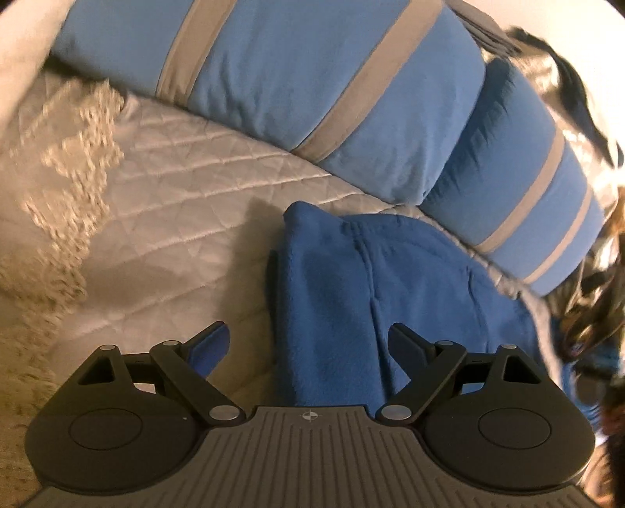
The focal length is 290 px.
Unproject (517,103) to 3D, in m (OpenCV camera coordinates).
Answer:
(0.293, -0.225, 0.292)

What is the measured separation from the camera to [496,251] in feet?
1.450

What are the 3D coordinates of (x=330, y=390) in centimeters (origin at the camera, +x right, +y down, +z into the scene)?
(1.1, 8.5, 17.5)

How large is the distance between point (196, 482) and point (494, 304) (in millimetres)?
424

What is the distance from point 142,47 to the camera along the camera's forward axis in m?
0.180

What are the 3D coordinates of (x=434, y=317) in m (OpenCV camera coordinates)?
(0.116, 0.055, 0.255)

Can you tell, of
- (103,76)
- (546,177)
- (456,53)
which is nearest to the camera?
(103,76)

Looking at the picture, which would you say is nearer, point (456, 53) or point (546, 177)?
point (456, 53)

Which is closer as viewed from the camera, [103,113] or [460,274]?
[103,113]

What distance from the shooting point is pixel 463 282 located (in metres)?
0.312

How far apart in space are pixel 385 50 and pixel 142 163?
281 mm

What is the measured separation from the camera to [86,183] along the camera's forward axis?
0.179 m

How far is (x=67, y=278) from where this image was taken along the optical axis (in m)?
0.143

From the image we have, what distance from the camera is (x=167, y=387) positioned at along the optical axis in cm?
7.2

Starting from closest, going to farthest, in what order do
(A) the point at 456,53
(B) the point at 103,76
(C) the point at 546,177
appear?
1. (B) the point at 103,76
2. (A) the point at 456,53
3. (C) the point at 546,177

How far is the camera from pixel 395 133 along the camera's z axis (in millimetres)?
312

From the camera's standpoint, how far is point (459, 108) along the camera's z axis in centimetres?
30.2

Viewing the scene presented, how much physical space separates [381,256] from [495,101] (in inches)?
11.80

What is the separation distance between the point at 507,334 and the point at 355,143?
35.0 centimetres

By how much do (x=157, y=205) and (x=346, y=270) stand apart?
16.8cm

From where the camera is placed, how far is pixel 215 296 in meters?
0.212

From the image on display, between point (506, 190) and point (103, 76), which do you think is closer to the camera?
point (103, 76)

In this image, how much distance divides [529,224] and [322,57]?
422 millimetres
